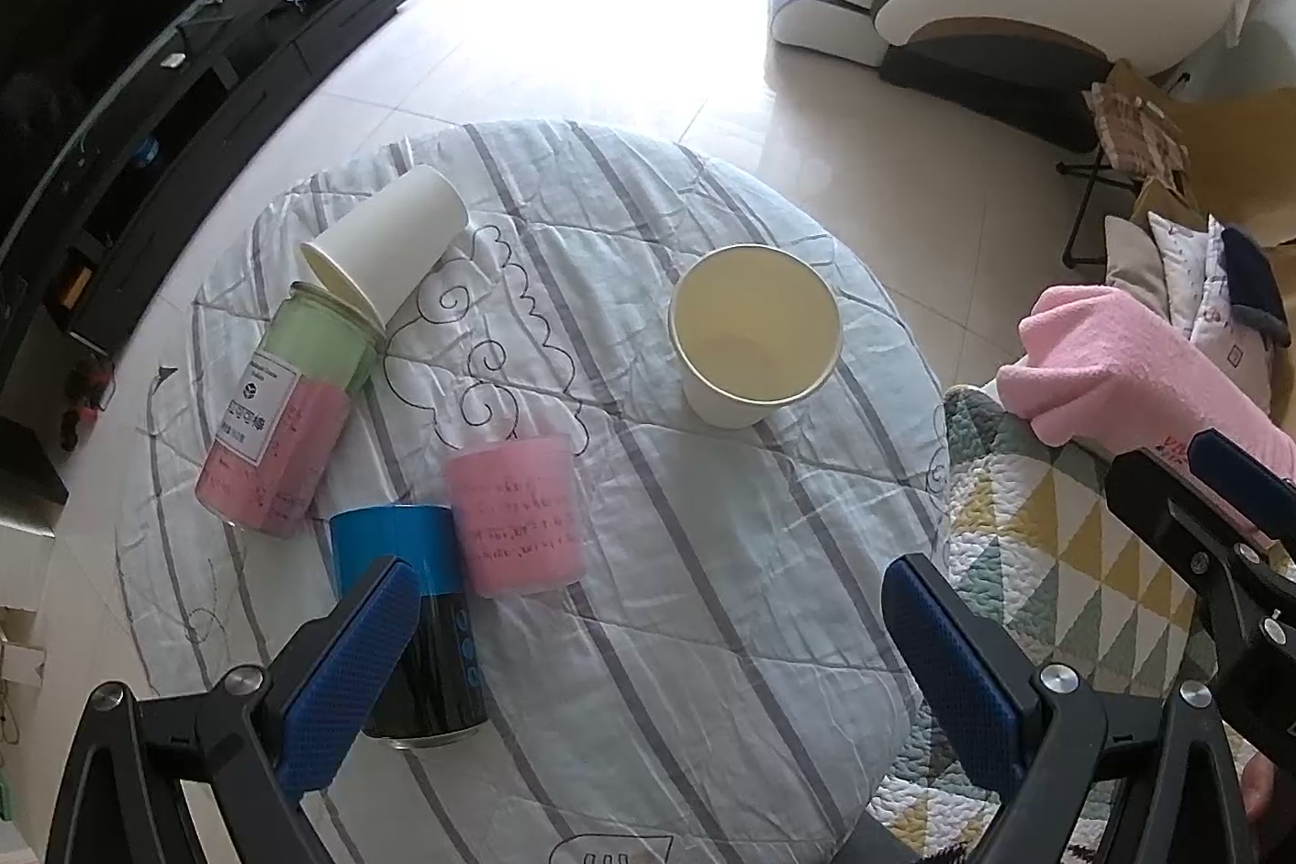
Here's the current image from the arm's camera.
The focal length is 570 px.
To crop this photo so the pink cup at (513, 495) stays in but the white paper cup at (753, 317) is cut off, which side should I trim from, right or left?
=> right
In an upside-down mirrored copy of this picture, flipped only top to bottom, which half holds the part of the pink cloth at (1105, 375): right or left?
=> right
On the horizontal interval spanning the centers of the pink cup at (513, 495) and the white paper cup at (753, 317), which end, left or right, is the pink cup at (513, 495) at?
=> left
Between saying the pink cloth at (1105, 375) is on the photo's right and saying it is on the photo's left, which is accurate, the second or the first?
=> the first
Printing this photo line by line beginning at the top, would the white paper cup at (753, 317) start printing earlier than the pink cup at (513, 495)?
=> yes
